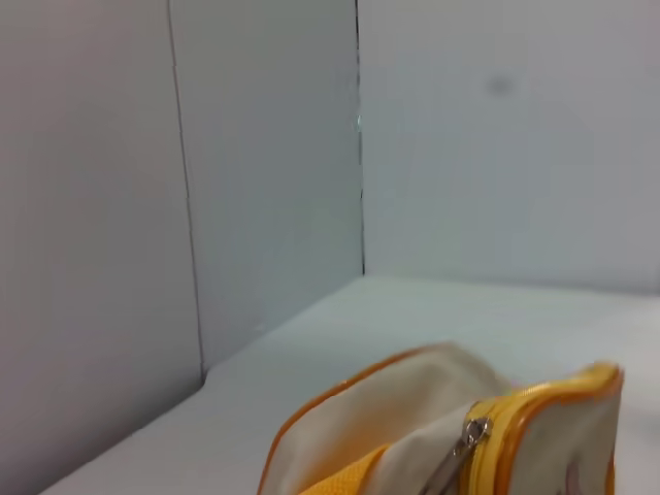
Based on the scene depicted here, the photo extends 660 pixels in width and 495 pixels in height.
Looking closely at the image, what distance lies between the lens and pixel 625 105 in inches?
30.89

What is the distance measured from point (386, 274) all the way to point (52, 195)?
586mm

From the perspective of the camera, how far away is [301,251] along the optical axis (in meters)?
0.802

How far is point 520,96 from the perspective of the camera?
2.743ft

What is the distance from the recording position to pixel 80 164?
19.23 inches

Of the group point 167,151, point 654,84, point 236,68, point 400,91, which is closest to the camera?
point 167,151

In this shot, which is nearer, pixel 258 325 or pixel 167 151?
pixel 167 151

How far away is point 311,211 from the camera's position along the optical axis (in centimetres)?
82.3

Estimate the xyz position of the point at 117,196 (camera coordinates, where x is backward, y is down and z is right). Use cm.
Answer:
(-52.3, -4.5, -17.1)

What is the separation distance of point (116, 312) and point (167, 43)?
0.243m

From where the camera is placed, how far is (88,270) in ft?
1.644

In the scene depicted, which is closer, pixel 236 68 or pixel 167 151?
pixel 167 151

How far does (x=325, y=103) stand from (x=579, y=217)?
36.7cm

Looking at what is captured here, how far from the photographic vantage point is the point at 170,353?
0.592 metres

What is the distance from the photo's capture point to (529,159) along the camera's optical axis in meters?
0.847

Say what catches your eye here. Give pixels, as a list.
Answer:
- zipper (469, 439)

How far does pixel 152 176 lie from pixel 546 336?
1.452ft

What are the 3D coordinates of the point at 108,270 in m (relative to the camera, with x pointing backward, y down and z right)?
(-0.520, 0.017, -0.176)
